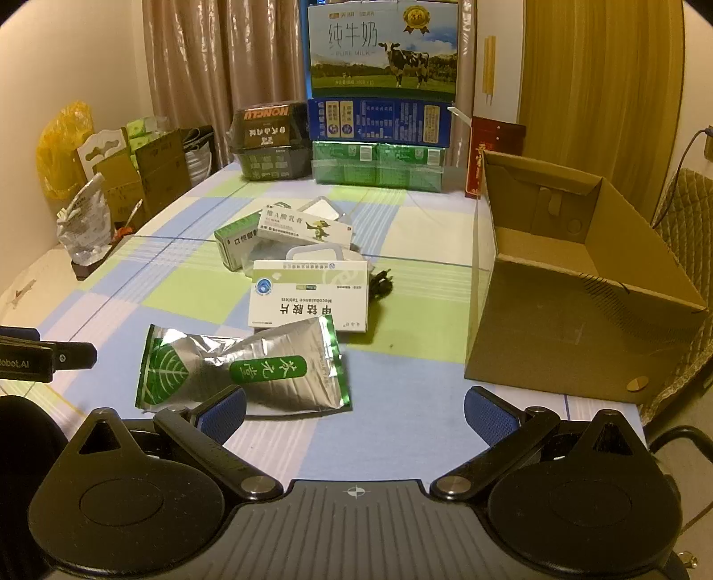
Query: what is distance of point (129,179) to the camera
Result: Around 121.2 centimetres.
Query: Give a pixel on an empty cardboard box, and its distance along the optical axis in centimeters.
Result: (579,286), 21.5 centimetres
Query: Which sits further from the lens, point (72,391) or point (101,118)?
Result: Probably point (101,118).
Query: How much distance separates the camera from the dark lidded container?
Result: Roughly 61.9 centimetres from the viewpoint.
Query: Does the green box near (234,243) lie beyond 20 centimetres of the camera? Return a boolean.
Result: True
